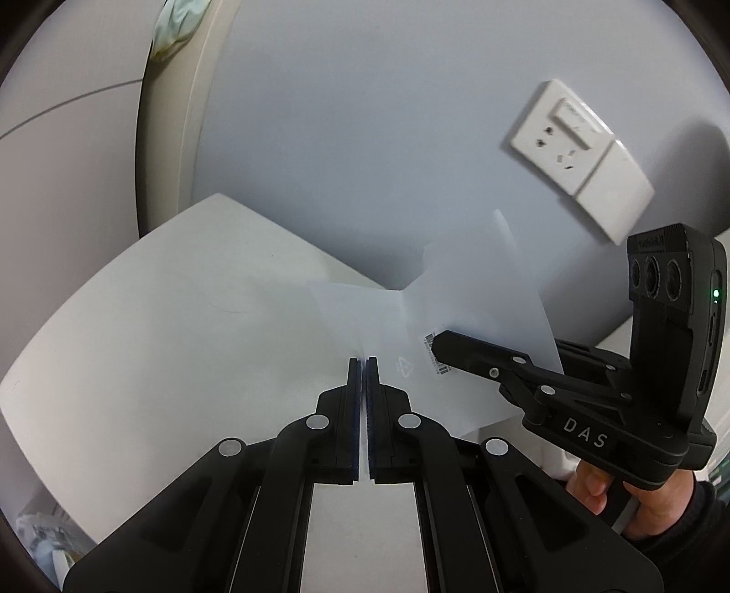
From where the picture was taken, the spot at pixel (334,468) is about 0.062 m away.
